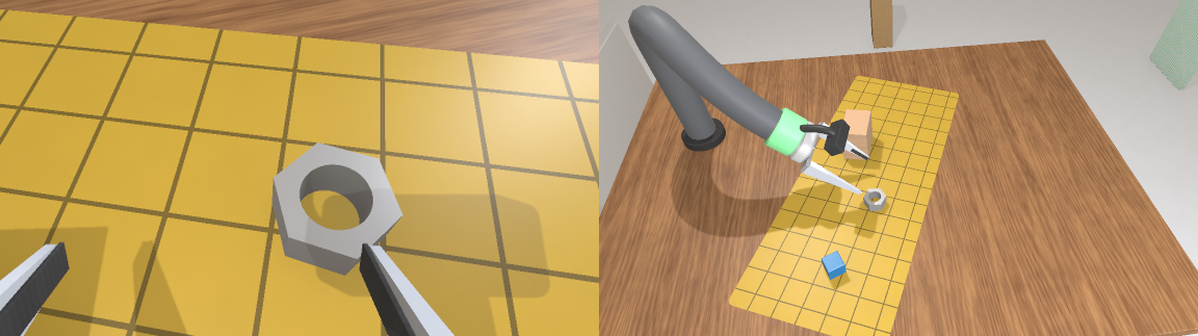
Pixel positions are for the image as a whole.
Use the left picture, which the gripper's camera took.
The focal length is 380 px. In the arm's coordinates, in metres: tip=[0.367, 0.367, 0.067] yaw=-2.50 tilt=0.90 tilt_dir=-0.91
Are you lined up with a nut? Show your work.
Nut: pixel (341, 179)
Spot straight below the gripper: (224, 284)
Gap right in the picture: about 0.043 m
Gap up in the picture: about 0.036 m
Picture right, in the arm's axes = (cos(yaw), sin(yaw)) = (cos(-2.50), sin(-2.50)) = (-0.801, -0.598)
Picture up, in the arm's axes = (-sin(yaw), cos(yaw)) = (0.598, -0.801)
Move = gap right * picture right + gap up * picture up = 0.043 * (-0.801, -0.598) + 0.036 * (0.598, -0.801) = (-0.013, -0.055) m
Target = tip + move = (0.367, 0.367) + (-0.013, -0.055) = (0.354, 0.312) m
Length of the move = sqrt((-0.013)^2 + (-0.055)^2) = 0.057 m
Lined up (within 0.02 m)? 0.057 >= 0.02, so no
